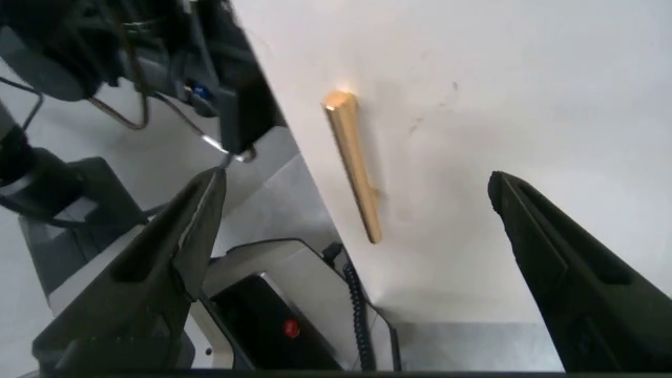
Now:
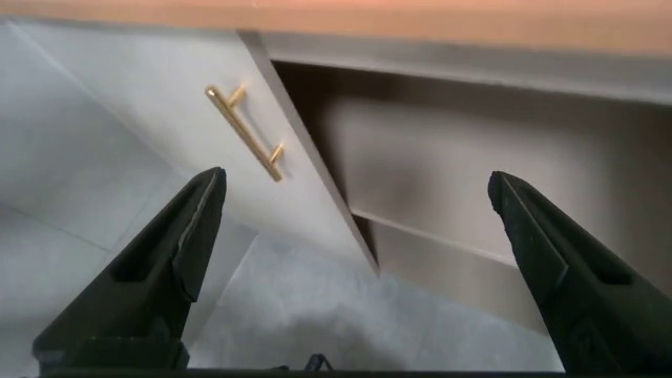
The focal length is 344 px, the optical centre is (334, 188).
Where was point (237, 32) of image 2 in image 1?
out of view
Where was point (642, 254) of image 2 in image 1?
out of view
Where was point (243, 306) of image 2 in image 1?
[294, 178]
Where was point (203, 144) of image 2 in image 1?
out of view
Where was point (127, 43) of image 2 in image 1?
out of view
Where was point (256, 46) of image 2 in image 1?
out of view
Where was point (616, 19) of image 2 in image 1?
out of view
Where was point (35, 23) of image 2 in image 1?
out of view
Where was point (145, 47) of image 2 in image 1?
out of view
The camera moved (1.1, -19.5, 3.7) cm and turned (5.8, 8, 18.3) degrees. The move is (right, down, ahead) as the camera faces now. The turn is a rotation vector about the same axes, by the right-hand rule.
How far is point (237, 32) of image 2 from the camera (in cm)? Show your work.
Same point in image 1: out of view, so can't triangulate
Depth ≈ 24.5 cm
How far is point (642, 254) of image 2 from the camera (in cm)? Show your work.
Same point in image 1: out of view, so can't triangulate
Depth ≈ 39.4 cm
